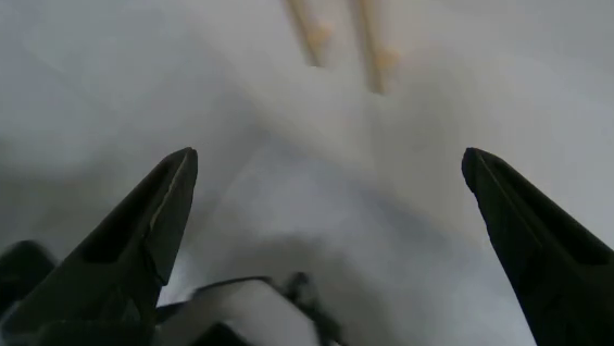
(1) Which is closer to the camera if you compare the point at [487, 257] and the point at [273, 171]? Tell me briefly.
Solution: The point at [487, 257], it seems.
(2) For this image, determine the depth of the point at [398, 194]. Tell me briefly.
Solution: 70.7 centimetres.
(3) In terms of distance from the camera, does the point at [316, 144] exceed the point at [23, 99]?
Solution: Yep.
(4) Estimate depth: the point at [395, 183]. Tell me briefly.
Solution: Approximately 66.7 centimetres.
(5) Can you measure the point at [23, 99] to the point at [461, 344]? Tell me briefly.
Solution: 89.1 centimetres
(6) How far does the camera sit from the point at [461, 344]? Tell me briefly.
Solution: Depth: 71.8 centimetres.
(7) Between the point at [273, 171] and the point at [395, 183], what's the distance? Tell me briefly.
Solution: Looks like 42.9 centimetres.
